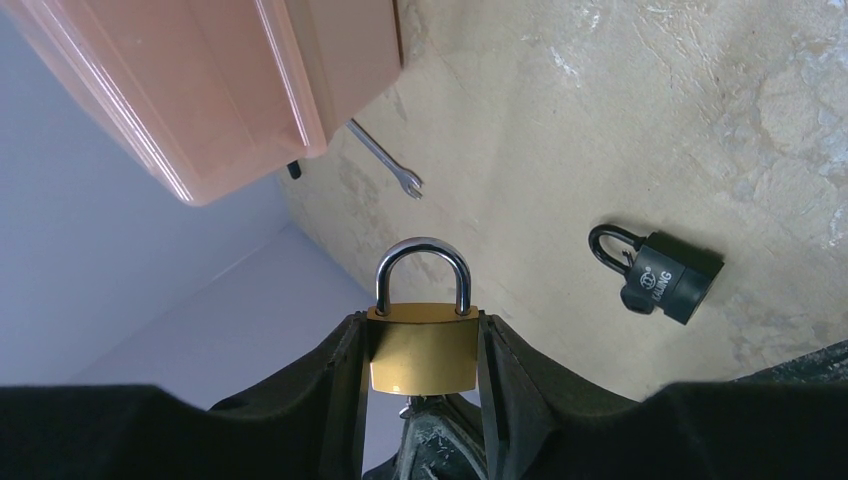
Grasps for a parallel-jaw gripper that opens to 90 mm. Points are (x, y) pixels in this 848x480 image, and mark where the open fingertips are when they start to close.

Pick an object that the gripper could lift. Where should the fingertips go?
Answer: [[627, 250], [727, 294]]

